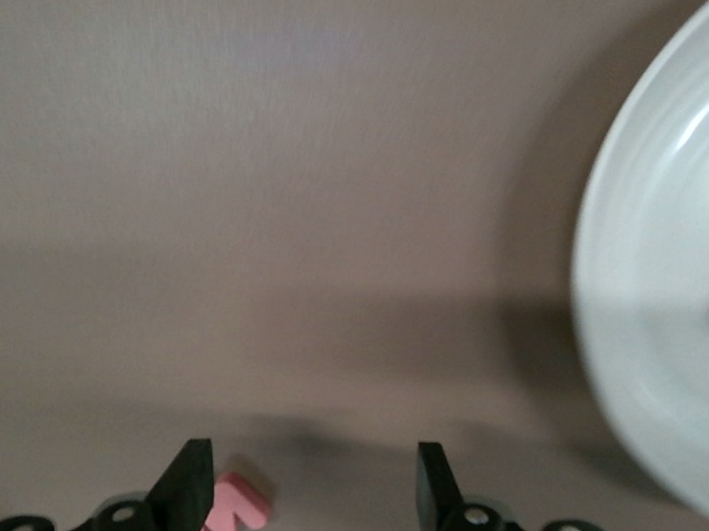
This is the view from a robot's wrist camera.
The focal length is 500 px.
- i need the depth for point x=419, y=413
In mm, please.
- 192 mm
- What's the as-the-crow-flies distance from point x=214, y=101 to point x=220, y=279, in mm?
- 65 mm
- How far is point x=161, y=315 from where the picture was taken, in mm?
- 194 mm
- What depth would a depth sensor at the camera report for point x=214, y=101, in mm?
- 183 mm
- camera to point x=392, y=469 distance pls
In mm, please.
- 196 mm
- Let me know the depth of point x=156, y=244. In mm, please.
- 191 mm
- What's the 3D distance point x=583, y=8 to point x=156, y=244, in mm?
- 174 mm
